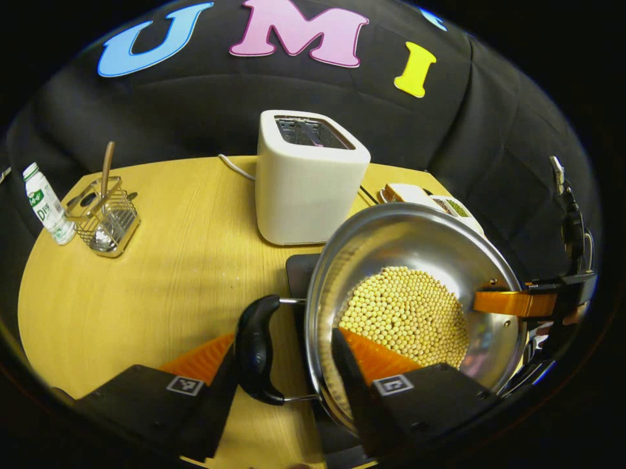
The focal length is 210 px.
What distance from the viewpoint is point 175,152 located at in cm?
47.8

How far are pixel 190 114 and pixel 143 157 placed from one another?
8.27 inches

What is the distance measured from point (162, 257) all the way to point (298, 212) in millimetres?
216

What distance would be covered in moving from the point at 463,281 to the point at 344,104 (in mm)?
617

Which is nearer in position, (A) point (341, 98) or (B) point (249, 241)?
(B) point (249, 241)

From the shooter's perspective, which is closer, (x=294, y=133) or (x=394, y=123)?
(x=294, y=133)

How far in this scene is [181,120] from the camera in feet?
1.352

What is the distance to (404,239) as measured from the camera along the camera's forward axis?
0.226 metres

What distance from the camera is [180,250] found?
0.266 meters

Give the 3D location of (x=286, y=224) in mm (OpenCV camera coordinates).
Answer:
(-34, -15, 266)

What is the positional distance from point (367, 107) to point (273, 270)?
0.646m

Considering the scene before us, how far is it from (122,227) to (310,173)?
30.0 cm

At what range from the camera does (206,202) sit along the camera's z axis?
34.8 centimetres

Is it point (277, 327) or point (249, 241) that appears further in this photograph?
point (249, 241)

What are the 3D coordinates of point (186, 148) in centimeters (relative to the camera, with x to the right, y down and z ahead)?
(-36.5, -29.5, 48.6)

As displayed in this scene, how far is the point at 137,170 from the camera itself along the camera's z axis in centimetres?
38.2

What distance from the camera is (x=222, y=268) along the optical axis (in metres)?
0.263

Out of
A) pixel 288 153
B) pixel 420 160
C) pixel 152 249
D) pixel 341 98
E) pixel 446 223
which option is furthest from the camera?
pixel 420 160

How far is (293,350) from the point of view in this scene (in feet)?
0.661

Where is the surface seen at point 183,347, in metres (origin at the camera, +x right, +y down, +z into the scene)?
(-0.145, 0.149, 0.172)

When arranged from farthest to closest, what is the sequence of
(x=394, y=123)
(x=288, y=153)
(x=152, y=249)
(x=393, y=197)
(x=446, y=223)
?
(x=394, y=123), (x=393, y=197), (x=152, y=249), (x=446, y=223), (x=288, y=153)

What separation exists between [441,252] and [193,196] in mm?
430

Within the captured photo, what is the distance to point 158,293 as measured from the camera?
0.688ft
